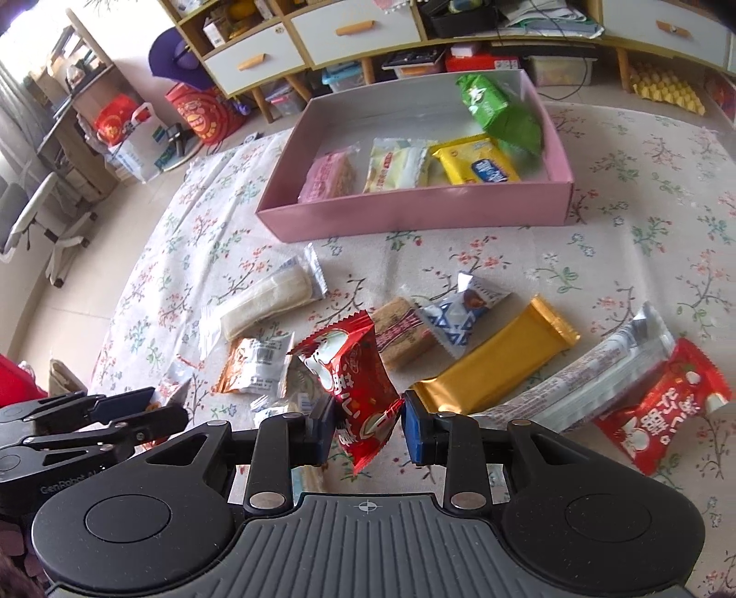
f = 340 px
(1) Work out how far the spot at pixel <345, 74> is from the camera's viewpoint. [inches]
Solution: 37.8 in
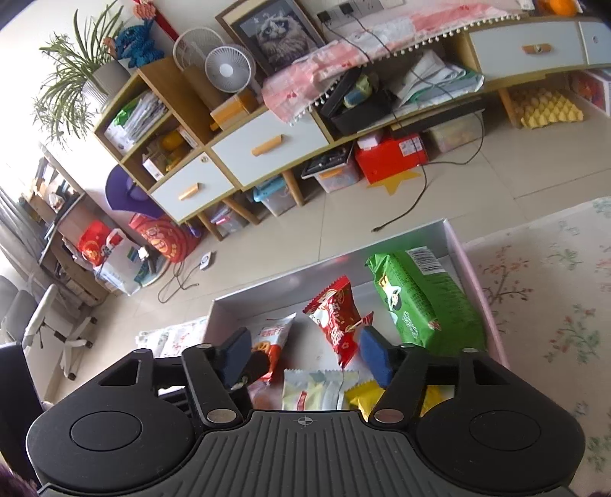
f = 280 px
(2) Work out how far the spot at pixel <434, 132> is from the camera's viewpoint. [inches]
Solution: 31.0 in
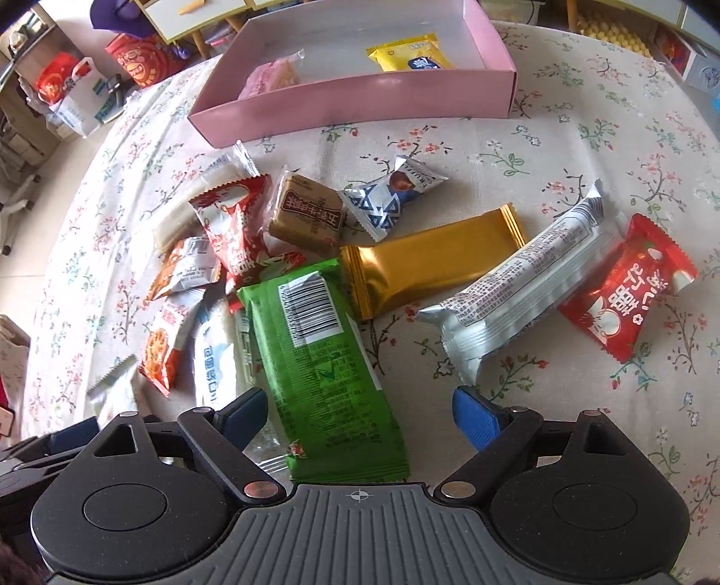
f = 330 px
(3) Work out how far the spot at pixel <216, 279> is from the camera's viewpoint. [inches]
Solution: 7.5 in
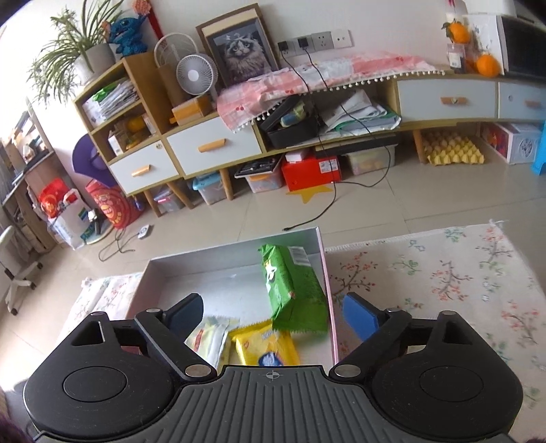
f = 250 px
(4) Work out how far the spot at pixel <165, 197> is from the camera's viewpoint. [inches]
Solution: 47.4 in
